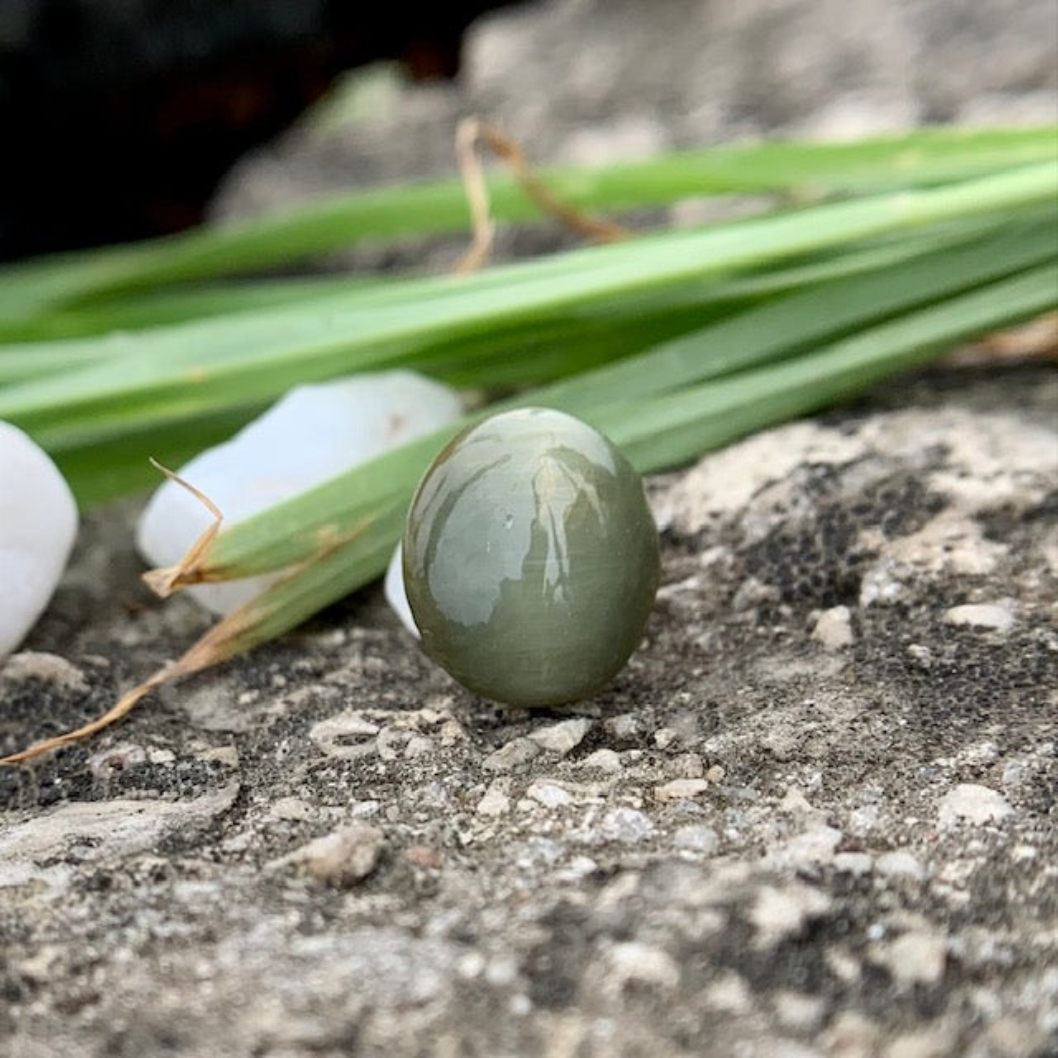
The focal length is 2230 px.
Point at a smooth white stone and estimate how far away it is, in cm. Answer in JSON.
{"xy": [288, 460], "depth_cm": 11.4}
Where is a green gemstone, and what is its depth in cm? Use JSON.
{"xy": [529, 557], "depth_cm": 9.4}
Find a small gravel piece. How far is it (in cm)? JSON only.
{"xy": [972, 805], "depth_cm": 8.8}
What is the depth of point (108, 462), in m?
0.120
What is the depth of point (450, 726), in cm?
9.8
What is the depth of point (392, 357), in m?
0.120
